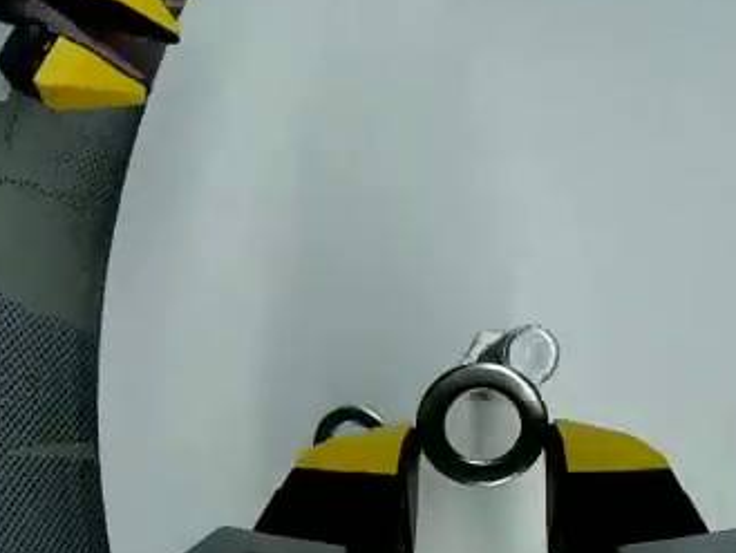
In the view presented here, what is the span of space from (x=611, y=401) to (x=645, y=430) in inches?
0.91

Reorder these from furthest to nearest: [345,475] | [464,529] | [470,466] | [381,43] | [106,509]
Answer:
[381,43] → [106,509] → [464,529] → [470,466] → [345,475]

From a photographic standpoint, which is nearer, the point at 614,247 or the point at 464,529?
the point at 464,529

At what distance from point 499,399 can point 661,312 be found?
0.296 ft

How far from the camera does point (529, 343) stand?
0.14 metres

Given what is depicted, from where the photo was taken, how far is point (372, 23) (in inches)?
10.18

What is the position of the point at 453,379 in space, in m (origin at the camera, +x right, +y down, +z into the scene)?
(0.023, 0.029, 0.129)

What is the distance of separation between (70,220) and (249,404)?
162 millimetres

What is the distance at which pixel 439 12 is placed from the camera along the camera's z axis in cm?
25.6

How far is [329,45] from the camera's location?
0.26 meters

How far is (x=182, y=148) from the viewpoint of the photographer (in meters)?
0.25

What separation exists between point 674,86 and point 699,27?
0.07 m

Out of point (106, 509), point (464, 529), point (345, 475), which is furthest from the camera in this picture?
point (106, 509)

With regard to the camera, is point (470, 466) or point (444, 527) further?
point (444, 527)

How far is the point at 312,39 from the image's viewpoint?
26.0 cm

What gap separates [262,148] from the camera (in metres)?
0.24

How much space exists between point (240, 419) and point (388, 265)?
0.10 m

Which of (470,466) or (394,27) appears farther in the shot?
(394,27)

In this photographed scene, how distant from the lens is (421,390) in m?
0.20

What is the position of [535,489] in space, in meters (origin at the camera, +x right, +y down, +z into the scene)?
(0.069, 0.096, 0.184)

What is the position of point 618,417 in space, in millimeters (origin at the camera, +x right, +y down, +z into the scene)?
(110, 68, 186)

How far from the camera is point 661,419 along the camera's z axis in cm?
18.3

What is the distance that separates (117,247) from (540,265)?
8.83 inches
